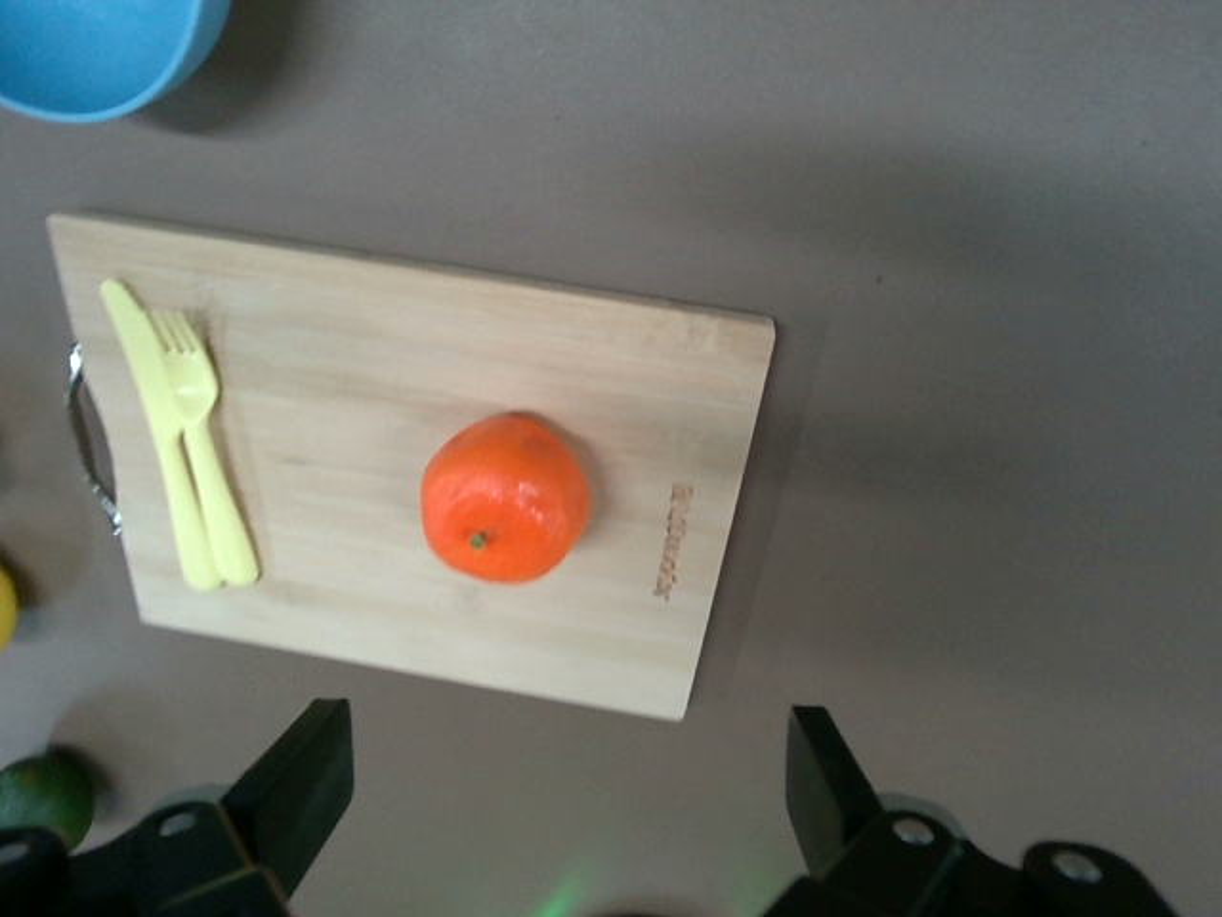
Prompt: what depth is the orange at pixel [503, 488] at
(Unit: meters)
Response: Around 0.309 meters.

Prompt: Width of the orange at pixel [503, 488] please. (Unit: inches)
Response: Around 2.9 inches.

